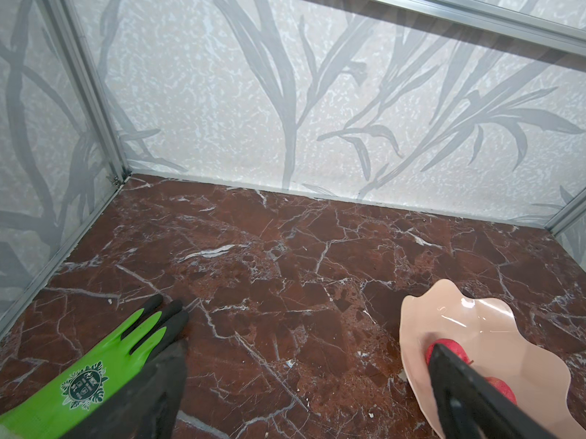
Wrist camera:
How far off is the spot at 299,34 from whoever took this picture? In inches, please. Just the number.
17.2
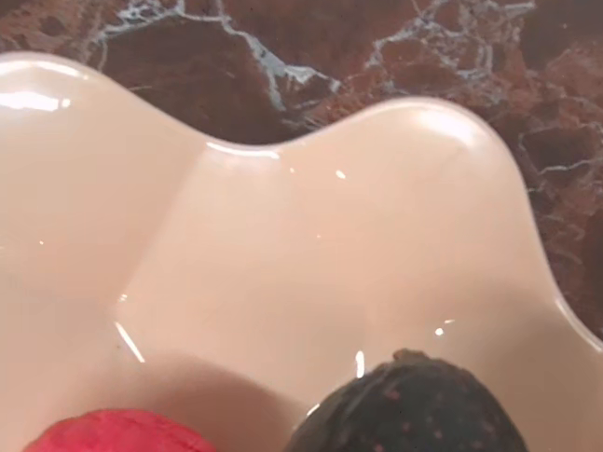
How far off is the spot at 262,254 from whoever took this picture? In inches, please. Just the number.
6.5
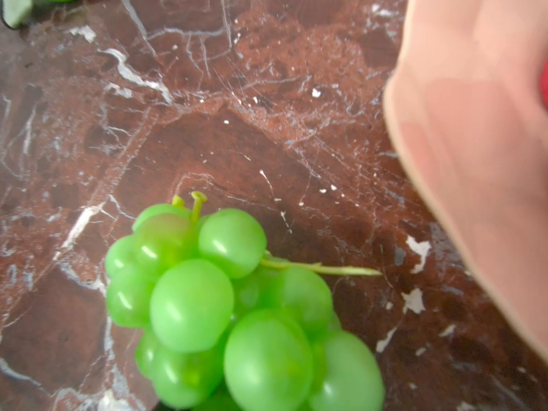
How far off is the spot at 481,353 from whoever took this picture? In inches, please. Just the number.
4.2
